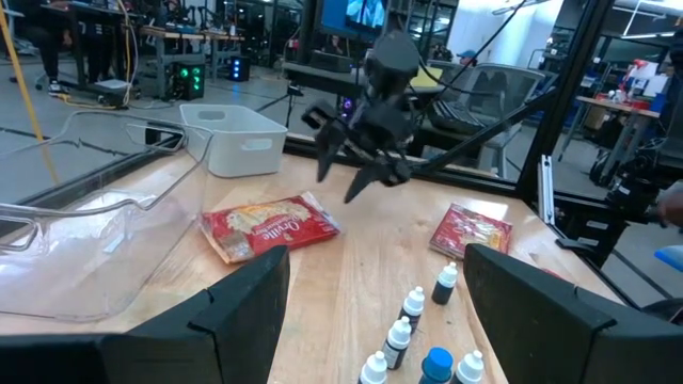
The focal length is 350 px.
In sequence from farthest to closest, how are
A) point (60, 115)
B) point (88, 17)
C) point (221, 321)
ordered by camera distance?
point (88, 17) → point (60, 115) → point (221, 321)

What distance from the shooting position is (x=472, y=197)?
28.17 inches

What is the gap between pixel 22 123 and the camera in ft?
9.987

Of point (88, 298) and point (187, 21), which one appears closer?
point (88, 298)

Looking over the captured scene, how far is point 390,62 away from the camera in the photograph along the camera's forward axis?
0.454m

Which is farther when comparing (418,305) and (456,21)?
(456,21)

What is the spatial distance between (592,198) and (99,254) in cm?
93.5

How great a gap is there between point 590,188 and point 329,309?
12.162 feet

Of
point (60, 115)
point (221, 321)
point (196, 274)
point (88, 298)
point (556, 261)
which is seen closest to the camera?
point (221, 321)

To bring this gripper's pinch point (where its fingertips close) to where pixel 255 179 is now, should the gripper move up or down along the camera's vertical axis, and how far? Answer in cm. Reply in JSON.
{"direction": "up", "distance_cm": 4.8}

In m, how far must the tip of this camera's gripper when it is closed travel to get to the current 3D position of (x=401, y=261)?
0.349

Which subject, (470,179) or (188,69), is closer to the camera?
(470,179)

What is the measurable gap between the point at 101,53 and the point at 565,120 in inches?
190.59

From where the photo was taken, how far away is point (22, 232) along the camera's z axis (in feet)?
0.997

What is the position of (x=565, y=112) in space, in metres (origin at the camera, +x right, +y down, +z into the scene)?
(0.442, -0.167, 0.686)

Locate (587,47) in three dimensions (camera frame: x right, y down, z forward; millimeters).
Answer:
(456, -278, 641)

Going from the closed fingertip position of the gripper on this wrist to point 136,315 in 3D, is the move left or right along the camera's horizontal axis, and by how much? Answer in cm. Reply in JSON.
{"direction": "left", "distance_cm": 19.1}

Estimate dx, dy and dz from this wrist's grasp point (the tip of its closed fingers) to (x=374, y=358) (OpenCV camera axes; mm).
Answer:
(11, 96, 134)

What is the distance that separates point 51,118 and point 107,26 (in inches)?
53.52

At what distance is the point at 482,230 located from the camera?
0.544 meters

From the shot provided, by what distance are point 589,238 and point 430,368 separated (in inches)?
29.21

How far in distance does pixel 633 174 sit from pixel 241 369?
93.5cm

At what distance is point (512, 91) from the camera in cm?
141.7

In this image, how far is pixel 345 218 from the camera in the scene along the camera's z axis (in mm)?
533

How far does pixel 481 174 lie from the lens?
82.3 centimetres

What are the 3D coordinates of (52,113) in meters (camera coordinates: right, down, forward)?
(-2.891, -0.818, 3.392)

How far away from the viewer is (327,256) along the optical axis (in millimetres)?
430
